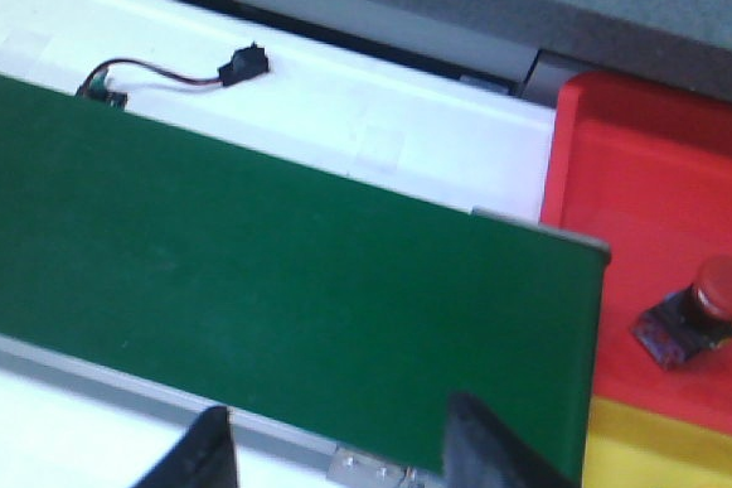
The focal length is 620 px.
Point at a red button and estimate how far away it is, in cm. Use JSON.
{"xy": [718, 274], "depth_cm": 32.8}
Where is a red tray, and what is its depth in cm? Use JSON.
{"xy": [643, 178], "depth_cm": 45.3}
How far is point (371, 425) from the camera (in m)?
0.286
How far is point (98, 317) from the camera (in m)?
0.300
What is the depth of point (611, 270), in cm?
41.2
